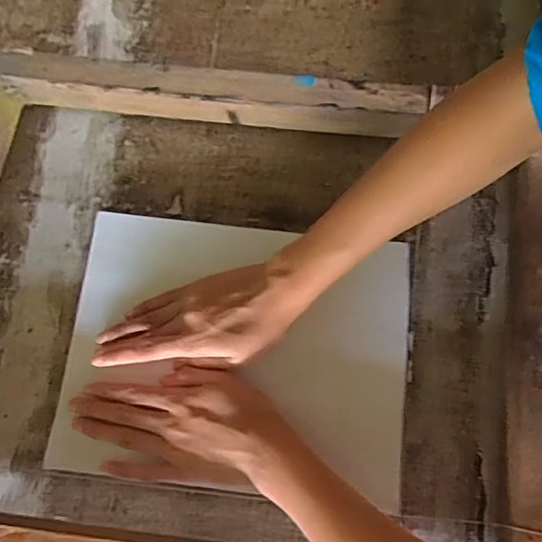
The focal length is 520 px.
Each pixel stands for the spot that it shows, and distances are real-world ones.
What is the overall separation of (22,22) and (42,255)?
254mm

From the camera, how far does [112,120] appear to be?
1.671 ft

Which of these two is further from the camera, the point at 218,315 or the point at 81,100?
the point at 81,100

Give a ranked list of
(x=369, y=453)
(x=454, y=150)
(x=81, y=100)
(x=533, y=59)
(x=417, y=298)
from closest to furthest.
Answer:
(x=533, y=59)
(x=454, y=150)
(x=369, y=453)
(x=417, y=298)
(x=81, y=100)

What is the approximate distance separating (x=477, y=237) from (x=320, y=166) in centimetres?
15.2

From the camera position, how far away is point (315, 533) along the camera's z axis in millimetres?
296

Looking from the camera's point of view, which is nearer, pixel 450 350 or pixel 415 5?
pixel 450 350

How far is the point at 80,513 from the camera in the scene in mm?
406

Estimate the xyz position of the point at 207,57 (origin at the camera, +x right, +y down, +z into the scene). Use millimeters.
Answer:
(-58, -205, 520)

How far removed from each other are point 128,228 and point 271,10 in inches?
10.39

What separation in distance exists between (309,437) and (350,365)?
0.064m

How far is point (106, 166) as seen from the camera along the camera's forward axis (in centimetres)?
49.5

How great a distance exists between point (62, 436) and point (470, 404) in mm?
321

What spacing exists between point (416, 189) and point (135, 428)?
271mm

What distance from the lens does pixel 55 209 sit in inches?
19.27

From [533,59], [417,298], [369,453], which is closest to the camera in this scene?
[533,59]

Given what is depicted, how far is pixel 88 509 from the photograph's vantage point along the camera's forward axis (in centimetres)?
40.7

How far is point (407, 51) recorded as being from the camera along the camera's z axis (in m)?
0.491

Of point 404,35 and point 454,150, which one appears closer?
point 454,150

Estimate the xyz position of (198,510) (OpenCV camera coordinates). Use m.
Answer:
(-0.053, 0.186, 0.397)

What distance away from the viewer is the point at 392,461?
0.377m

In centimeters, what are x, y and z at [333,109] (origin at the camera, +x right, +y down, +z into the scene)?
(5.5, -13.3, 43.4)

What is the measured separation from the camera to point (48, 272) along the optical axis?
472mm
